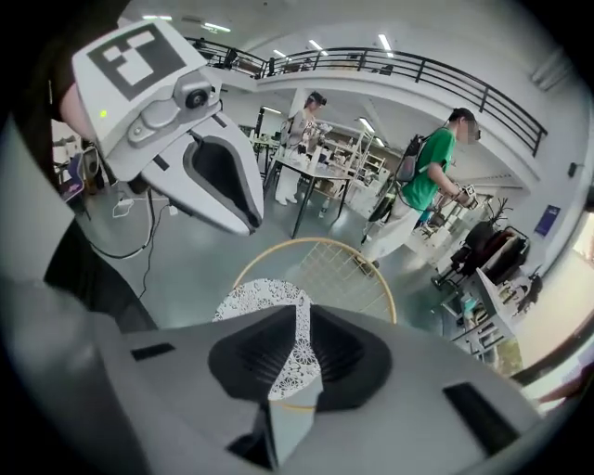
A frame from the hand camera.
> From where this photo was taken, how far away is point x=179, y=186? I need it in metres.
0.10 m
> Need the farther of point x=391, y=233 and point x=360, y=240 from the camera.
point x=360, y=240
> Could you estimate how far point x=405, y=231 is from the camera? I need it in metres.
1.08 m
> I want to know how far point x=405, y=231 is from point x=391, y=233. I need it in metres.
0.13 m
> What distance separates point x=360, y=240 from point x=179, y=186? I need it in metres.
2.27 m
